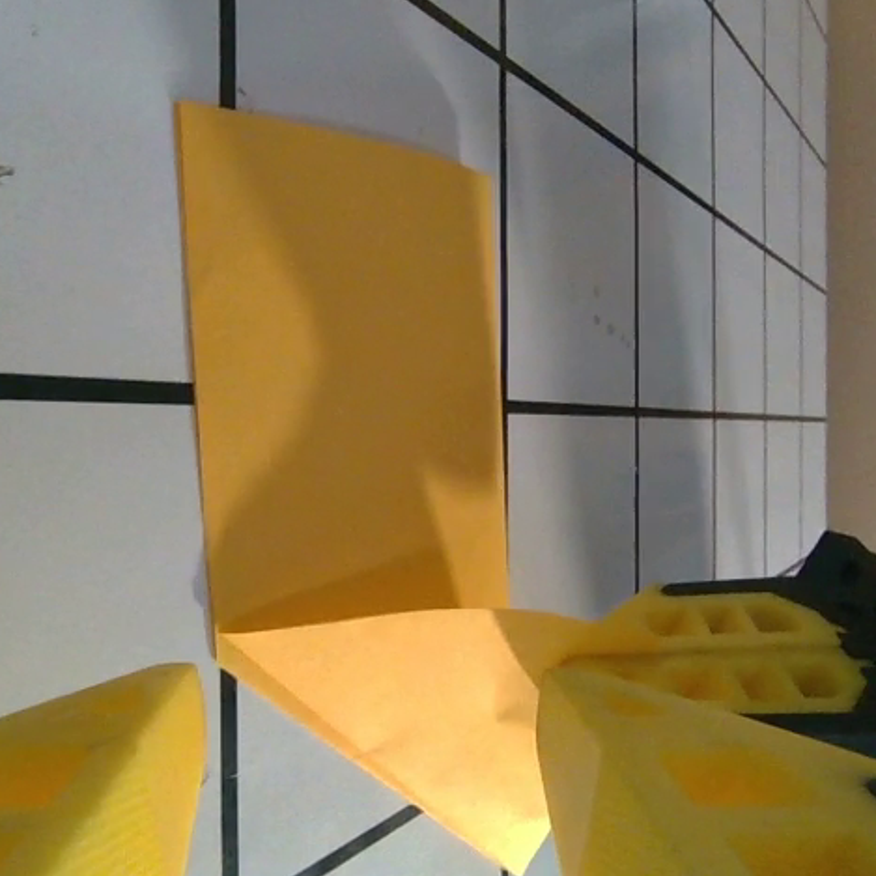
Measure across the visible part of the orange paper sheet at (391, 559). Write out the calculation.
Physical size ≈ 15.4 cm
Endpoints: (362, 139), (409, 800)
Size in pixels = sqrt((409 - 362)^2 + (800 - 139)^2) = 663 px
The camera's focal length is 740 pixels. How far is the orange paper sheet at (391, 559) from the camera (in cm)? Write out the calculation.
Distance = focal length * physical size / size in pixels = 740 * 15.4 / 663 = 17.2 cm
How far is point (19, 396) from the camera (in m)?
0.109
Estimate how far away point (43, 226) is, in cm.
11.2
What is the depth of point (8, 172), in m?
0.108
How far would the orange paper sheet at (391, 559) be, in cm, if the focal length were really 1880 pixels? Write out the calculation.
Distance = focal length * physical size / size in pixels = 1880 * 15.4 / 663 = 43.7 cm
